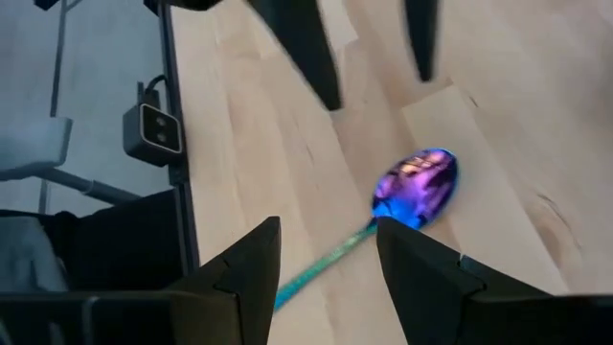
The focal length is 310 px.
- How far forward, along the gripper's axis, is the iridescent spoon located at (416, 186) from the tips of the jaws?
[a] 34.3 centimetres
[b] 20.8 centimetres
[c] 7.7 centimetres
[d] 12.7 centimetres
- c
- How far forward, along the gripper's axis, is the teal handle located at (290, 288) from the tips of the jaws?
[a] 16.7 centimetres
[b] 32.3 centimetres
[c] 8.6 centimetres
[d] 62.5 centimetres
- c
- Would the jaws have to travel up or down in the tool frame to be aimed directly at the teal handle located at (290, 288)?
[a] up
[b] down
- b
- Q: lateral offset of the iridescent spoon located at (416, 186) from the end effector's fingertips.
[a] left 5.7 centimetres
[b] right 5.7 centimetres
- b
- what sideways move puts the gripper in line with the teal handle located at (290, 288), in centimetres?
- left 2.0 centimetres
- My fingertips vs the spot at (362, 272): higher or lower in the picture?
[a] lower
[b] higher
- b
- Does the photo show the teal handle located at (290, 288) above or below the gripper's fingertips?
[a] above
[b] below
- b
